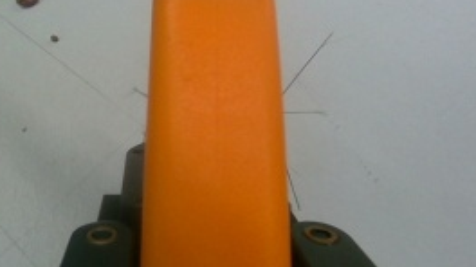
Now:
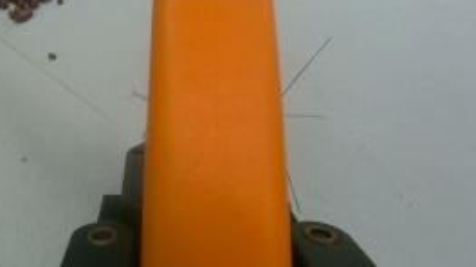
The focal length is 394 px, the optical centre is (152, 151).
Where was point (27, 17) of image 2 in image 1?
[33, 2]
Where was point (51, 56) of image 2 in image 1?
[53, 39]
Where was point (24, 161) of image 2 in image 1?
[24, 131]
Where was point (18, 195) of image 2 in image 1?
[18, 162]
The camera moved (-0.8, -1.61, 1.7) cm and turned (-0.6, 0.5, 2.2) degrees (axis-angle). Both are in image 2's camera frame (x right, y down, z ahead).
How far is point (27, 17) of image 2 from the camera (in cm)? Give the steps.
Match in image 1: (33, 2)
Lens distortion: small
With the camera's turn undone = (33, 2) rotated by (0.6, -0.5, -2.2) degrees = (23, 2)
Shift in y = 2 - 17 = -15 px
Pixels from centre = 2 - 151 = -149 px
Depth = (focal length * move down - pixels from centre * move ahead) / shift = (394 * (-1.61) - (-149) * 1.7) / (-15) = (-634.34 - (-253.3)) / (-15) = -381.04 / (-15) = 25.4 cm
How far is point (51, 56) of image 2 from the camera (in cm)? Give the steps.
Match in image 1: (53, 39)
Lens distortion: small
With the camera's turn undone = (53, 39) rotated by (0.6, -0.5, -2.2) degrees = (45, 38)
Shift in y = 38 - 56 = -18 px
Pixels from centre = 38 - 151 = -113 px
Depth = (focal length * move down - pixels from centre * move ahead) / shift = (394 * (-1.61) - (-113) * 1.7) / (-18) = (-634.34 - (-192.1)) / (-18) = -442.24 / (-18) = 24.6 cm
